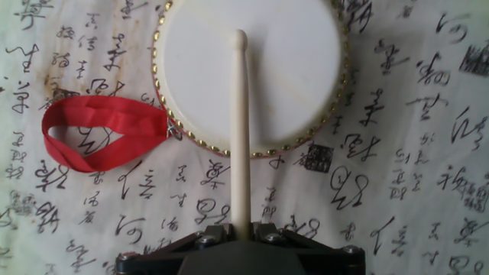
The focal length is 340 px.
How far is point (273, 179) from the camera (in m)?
0.399
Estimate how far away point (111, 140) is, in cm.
40.3
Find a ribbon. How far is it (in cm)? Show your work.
Location: (134, 119)
Endpoints: (104, 96), (104, 170)
Span in pixels = 170 − 96 = 74 px
Real span ≈ 8.3 cm
Distance = focal length × real span / span in pixels = 340 × 8.3 / 74 = 38.1 cm
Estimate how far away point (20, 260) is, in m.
0.423
